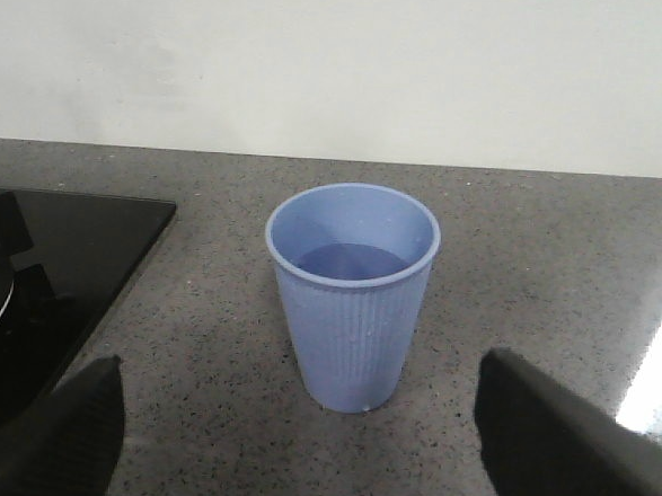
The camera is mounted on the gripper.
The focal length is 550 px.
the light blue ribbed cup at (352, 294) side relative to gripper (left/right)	right
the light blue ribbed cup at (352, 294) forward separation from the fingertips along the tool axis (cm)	11.3
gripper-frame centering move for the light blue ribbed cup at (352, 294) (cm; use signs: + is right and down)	(2.1, 3.2)
